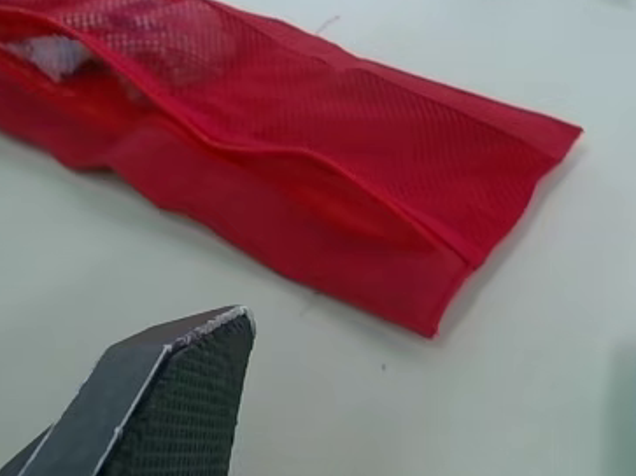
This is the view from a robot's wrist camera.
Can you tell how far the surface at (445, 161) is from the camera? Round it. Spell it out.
thirteen inches
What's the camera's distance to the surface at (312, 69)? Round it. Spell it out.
fifteen inches
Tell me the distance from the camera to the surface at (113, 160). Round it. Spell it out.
thirteen inches
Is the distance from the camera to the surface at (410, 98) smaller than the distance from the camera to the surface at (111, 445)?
no
